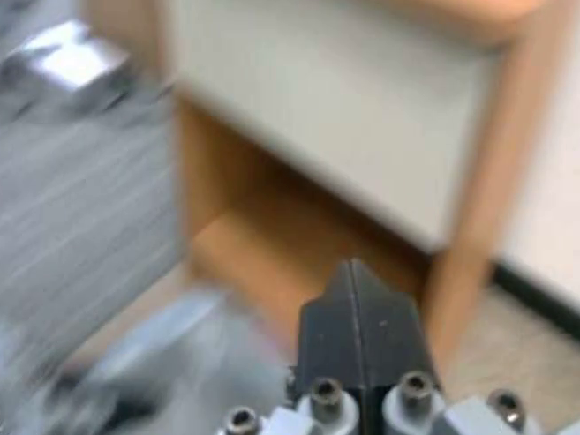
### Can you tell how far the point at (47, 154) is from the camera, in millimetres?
906 millimetres

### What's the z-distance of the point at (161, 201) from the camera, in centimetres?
85 centimetres

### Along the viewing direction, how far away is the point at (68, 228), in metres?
0.78 metres

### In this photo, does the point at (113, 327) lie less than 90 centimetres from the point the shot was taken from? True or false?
True

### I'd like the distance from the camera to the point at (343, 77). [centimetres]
39 centimetres

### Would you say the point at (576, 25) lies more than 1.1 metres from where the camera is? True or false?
False

